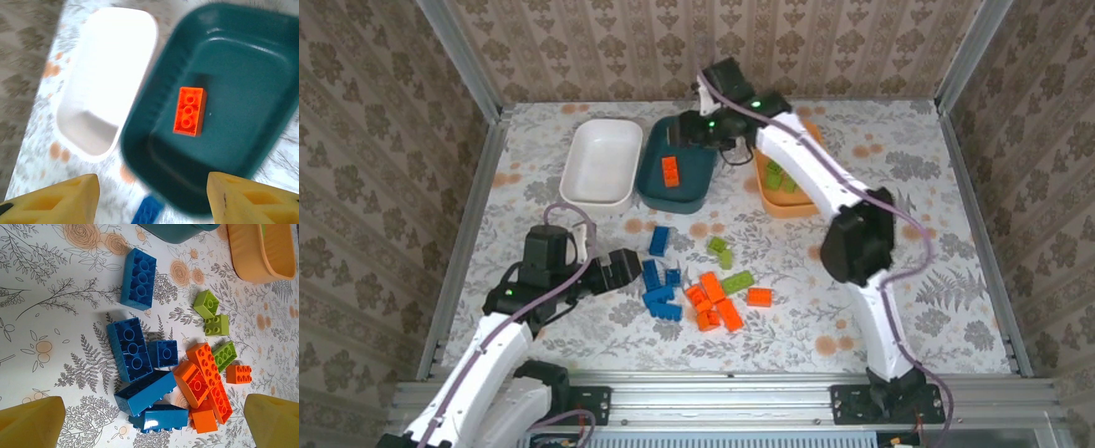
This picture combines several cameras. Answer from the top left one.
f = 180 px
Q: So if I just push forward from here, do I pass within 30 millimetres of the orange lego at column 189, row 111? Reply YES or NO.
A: NO
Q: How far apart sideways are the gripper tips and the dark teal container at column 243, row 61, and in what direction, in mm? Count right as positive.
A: 129
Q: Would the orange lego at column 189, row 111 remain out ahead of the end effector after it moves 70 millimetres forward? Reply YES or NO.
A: YES
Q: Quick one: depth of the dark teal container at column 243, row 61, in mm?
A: 253
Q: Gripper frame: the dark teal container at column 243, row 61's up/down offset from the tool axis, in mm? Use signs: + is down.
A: -29
